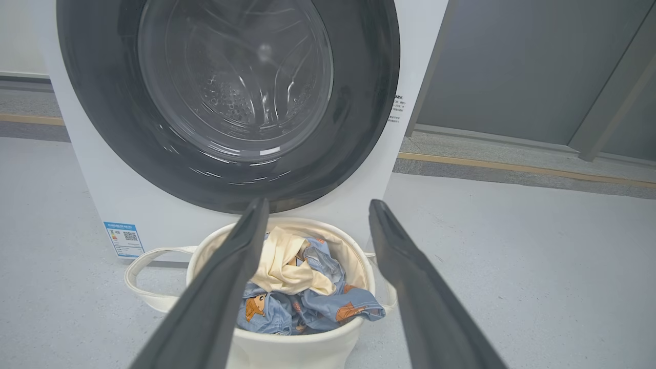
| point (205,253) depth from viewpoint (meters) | 0.443 |
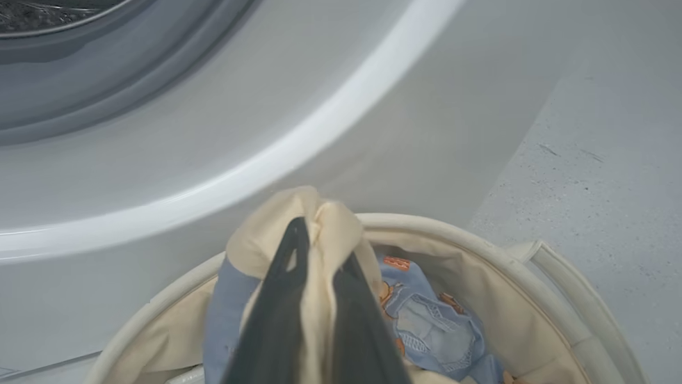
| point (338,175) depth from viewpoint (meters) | 0.218 |
